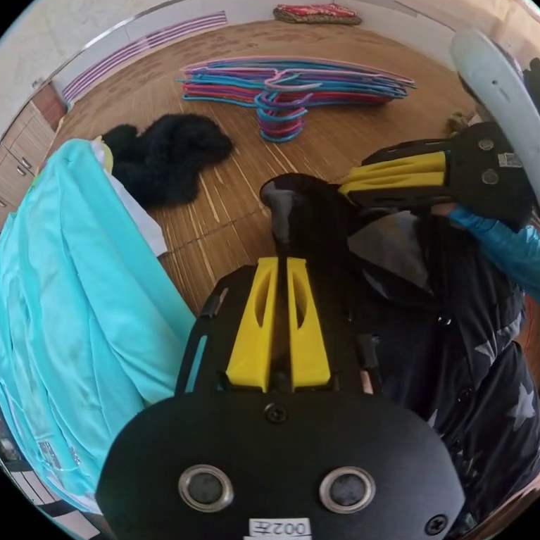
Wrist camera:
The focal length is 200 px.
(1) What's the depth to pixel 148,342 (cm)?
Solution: 15 cm
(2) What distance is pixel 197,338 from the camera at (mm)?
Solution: 77 mm
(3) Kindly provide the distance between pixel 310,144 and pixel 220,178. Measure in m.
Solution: 0.15 m
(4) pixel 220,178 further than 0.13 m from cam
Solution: Yes
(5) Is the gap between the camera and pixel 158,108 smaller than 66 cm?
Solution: Yes
